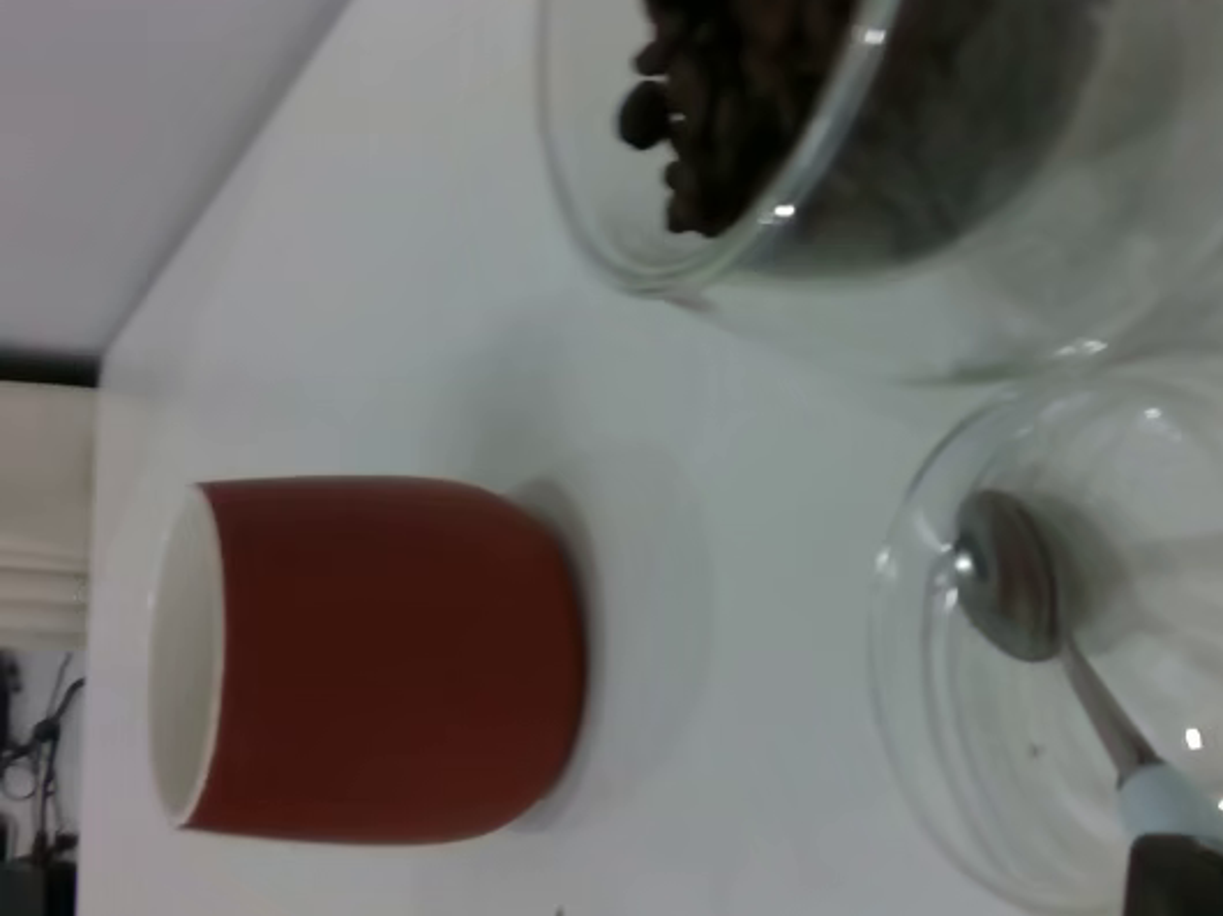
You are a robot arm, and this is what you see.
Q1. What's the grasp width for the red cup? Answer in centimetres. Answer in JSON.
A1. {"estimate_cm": 11.4}

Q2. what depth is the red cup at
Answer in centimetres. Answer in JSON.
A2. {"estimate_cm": 31.4}

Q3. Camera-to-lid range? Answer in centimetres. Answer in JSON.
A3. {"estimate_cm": 24.1}

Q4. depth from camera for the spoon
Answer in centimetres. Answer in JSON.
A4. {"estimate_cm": 21.5}

